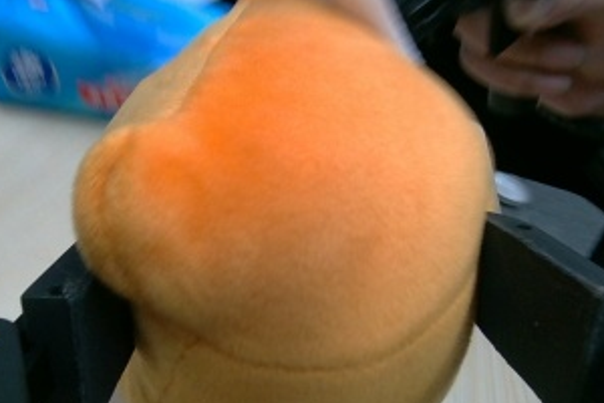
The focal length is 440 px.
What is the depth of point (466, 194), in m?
0.079
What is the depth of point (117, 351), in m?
0.076
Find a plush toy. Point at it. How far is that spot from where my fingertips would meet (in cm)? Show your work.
Where the fingertips would meet: pixel (306, 234), depth ≈ 11.4 cm
Plush toy: pixel (286, 190), depth ≈ 6.8 cm
Ahead = object depth − fingertip depth = 6.8 − 11.4 = -4.6 cm
Right of the fingertips ≈ -0.7 cm
Down from the fingertips ≈ -1.0 cm
Distance = √(ahead² + right² + down²) = √((-4.6)² + (-0.7)² + (-1.0)²) = 4.8 cm
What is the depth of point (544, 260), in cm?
7.3
